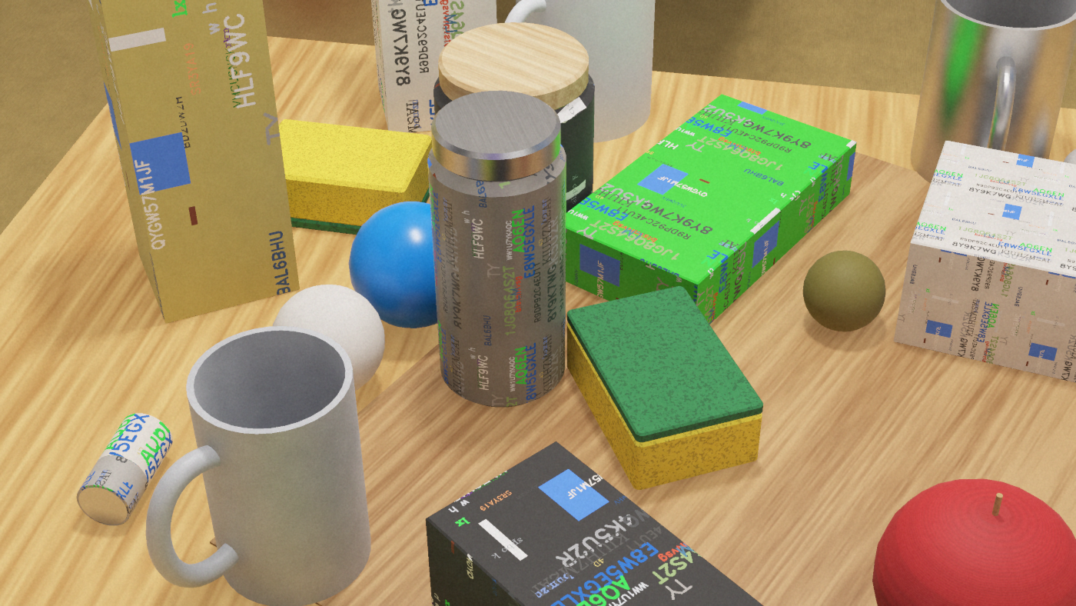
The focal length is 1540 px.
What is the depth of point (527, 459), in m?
0.647
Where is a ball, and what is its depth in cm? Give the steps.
Location: (396, 264)
Edges: (387, 206), (395, 325)
Span in the image = sqrt((395 - 387)**2 + (325 - 206)**2) = 119 px
Actual span ~ 6.1 cm
Depth = focal length * actual span / span in the image = 1540 * 6.1 / 119 = 78.9 cm
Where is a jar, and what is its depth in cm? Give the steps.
Location: (499, 246)
Edges: (496, 91), (496, 407)
Span in the image = 407 - 91 = 316 px
Actual span ~ 15.7 cm
Depth = focal length * actual span / span in the image = 1540 * 15.7 / 316 = 76.5 cm
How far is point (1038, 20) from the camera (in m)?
0.916
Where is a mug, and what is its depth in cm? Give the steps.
Location: (994, 77)
Edges: (923, 78), (1061, 101)
Span in the image = sqrt((1061 - 923)**2 + (101 - 78)**2) = 140 px
Actual span ~ 7.9 cm
Depth = focal length * actual span / span in the image = 1540 * 7.9 / 140 = 86.9 cm
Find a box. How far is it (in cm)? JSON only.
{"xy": [708, 207], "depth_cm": 84.6}
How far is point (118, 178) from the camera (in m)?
0.944
